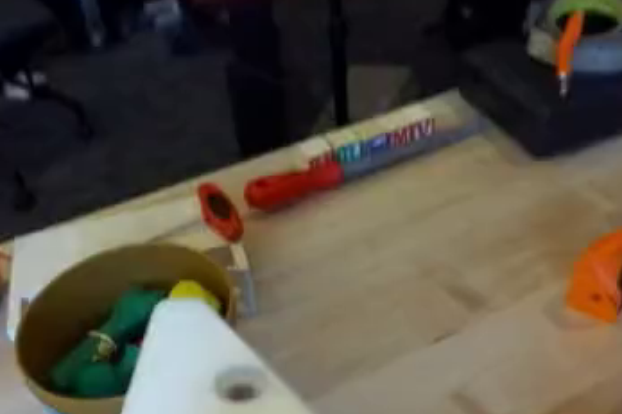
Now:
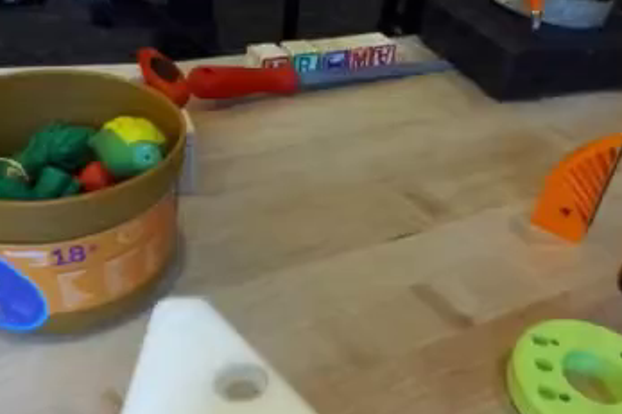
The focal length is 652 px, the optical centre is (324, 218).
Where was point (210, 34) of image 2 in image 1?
[277, 68]
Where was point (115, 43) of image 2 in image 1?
[195, 74]
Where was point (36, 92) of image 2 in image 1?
[113, 267]
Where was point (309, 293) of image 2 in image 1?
[358, 409]
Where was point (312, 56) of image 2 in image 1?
[355, 144]
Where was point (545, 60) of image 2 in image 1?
[580, 116]
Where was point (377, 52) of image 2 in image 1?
[416, 127]
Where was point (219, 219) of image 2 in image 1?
[279, 338]
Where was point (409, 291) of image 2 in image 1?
[448, 397]
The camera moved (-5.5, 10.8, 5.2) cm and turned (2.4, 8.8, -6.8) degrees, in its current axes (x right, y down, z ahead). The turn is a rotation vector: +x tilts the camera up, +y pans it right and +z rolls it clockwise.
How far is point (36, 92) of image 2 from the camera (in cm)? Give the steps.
In image 1: (113, 267)
Lens distortion: small
Corrected for the turn = (113, 267) rotated by (-2.4, -8.8, 6.8) degrees = (-12, 265)
Disparity in y = 265 - 92 = 173 px
Pixels from centre = 265 - 218 = 47 px
Depth = (focal length * move down - pixels from centre * move ahead) / disparity = (652 * 10.8 - 47 * 5.2) / 173 = (7041.6 - 244.4) / 173 = 6797.2 / 173 = 39.3 cm
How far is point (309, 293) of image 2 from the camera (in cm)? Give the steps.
In image 1: (358, 409)
Lens distortion: small
Corrected for the turn = (358, 409) rotated by (-2.4, -8.8, 6.8) degrees = (233, 437)
Disparity in y = 437 - 293 = 144 px
Pixels from centre = 437 - 218 = 219 px
Depth = (focal length * move down - pixels from centre * move ahead) / disparity = (652 * 10.8 - 219 * 5.2) / 144 = (7041.6 - 1138.8) / 144 = 5902.8 / 144 = 41.0 cm
